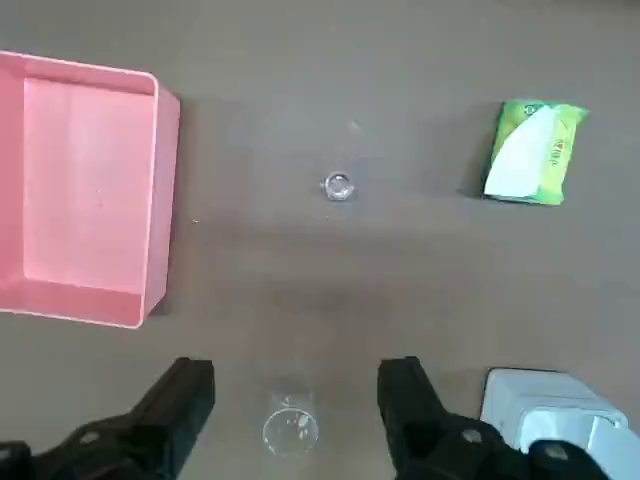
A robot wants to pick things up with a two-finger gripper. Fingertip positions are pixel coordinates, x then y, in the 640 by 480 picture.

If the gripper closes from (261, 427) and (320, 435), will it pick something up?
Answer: Yes

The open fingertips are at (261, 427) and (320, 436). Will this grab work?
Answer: Yes

